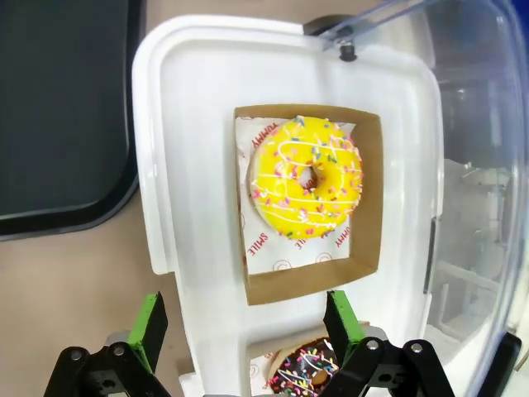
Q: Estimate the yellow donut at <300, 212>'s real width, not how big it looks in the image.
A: About 9.2 cm
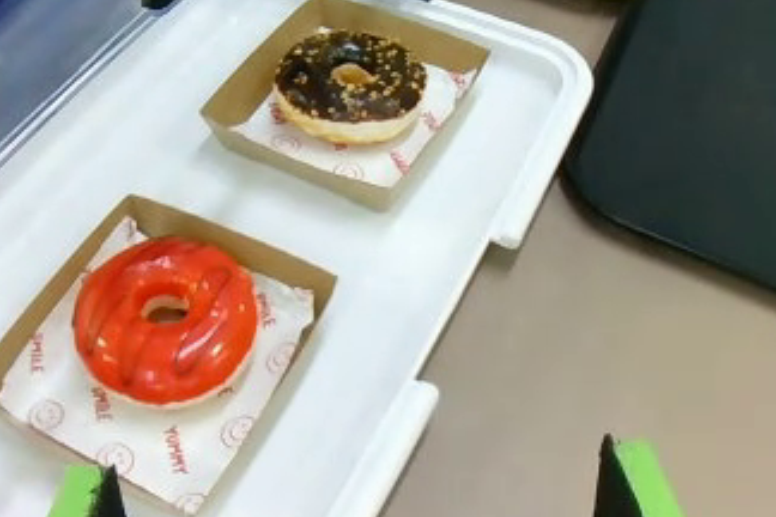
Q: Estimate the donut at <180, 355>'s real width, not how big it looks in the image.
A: About 9.1 cm
